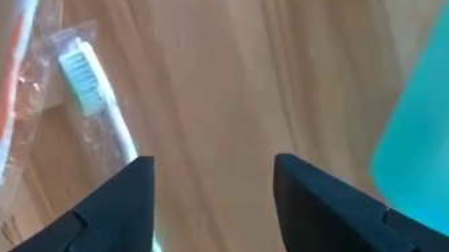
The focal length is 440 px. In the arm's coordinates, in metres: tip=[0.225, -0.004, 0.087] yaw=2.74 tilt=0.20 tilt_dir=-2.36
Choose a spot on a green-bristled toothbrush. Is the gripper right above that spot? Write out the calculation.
Green-bristled toothbrush: at (102, 107)
Where the gripper would land: (187, 99)
Offset right in the picture ≈ -0.040 m
Offset up in the picture ≈ -0.003 m
Picture right, in the arm's axes = (cos(yaw), sin(yaw)) = (cos(2.74), sin(2.74)) = (-0.920, 0.391)
Picture up, in the arm's axes = (-sin(yaw), cos(yaw)) = (-0.391, -0.920)
Move = offset right × picture right + offset up × picture up = -0.040 × (-0.920, 0.391) + (-0.003) × (-0.391, -0.920) = (0.038, -0.013) m
Target = tip + move = (0.225, -0.004) + (0.038, -0.013) = (0.263, -0.017) m
Length of the move = √(0.038² + (-0.013)²) = 0.040 m
Lined up (within 0.02 m)? 0.040 ≥ 0.02, so no
